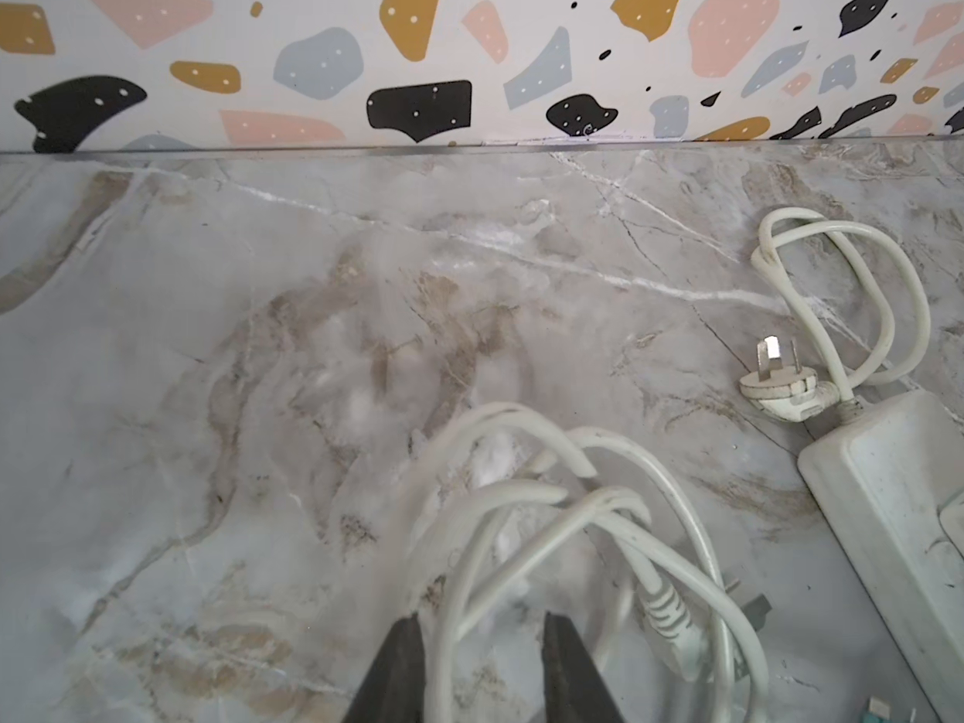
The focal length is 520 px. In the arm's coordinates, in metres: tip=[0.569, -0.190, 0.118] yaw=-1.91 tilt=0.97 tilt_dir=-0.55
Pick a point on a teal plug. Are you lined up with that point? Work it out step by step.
Teal plug: pixel (875, 721)
Where the gripper would land if lowered vertically: (406, 636)
Gap right in the picture ≈ 0.198 m
Gap up in the picture ≈ -0.032 m
Picture right, in the arm's axes = (cos(yaw), sin(yaw)) = (cos(-1.91), sin(-1.91)) = (-0.333, -0.943)
Picture up, in the arm's axes = (-sin(yaw), cos(yaw)) = (0.943, -0.333)
Move = gap right × picture right + gap up × picture up = 0.198 × (-0.333, -0.943) + (-0.032) × (0.943, -0.333) = (-0.096, -0.176) m
Target = tip + move = (0.569, -0.190) + (-0.096, -0.176) = (0.473, -0.366) m
Distance to move = √((-0.096)² + (-0.176)²) = 0.200 m
Lined up (within 0.02 m)? 0.200 ≥ 0.02, so no
